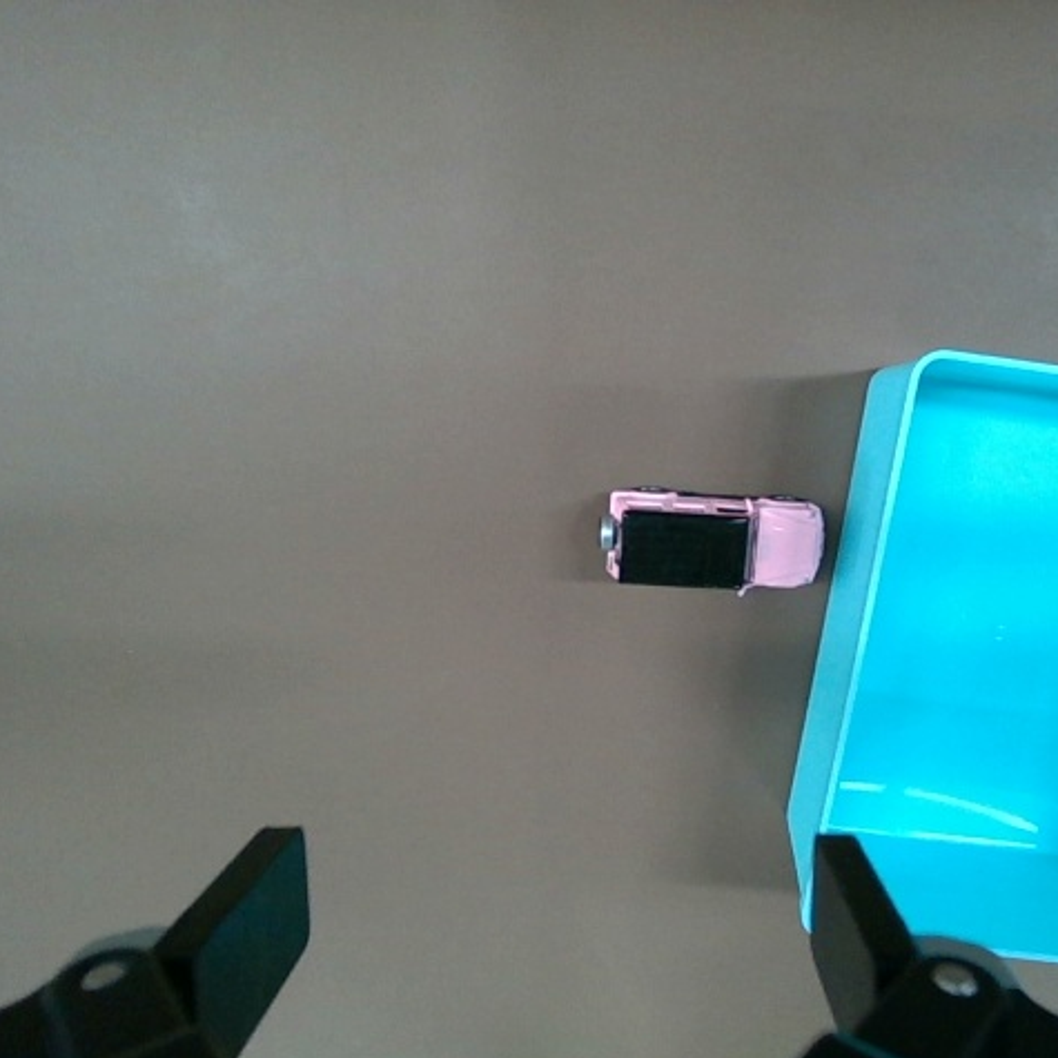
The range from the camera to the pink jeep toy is 478 mm.
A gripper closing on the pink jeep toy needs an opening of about 53 mm.
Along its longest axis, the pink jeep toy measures 127 mm.
